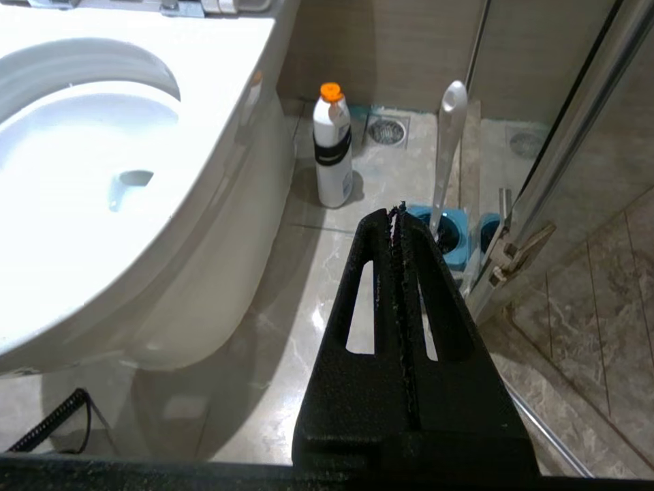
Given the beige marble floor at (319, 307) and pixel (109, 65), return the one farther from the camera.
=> beige marble floor at (319, 307)
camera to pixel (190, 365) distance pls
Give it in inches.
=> 29.8
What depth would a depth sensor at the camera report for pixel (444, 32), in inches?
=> 33.5
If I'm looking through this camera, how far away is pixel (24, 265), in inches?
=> 21.4
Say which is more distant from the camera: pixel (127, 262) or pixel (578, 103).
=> pixel (127, 262)
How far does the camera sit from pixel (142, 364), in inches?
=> 28.9
